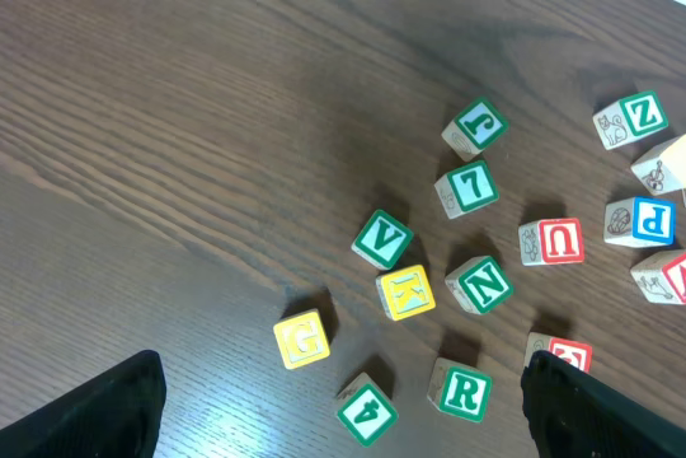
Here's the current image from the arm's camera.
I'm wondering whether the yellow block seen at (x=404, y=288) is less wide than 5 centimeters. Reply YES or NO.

YES

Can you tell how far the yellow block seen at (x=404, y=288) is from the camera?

Roughly 27.2 centimeters.

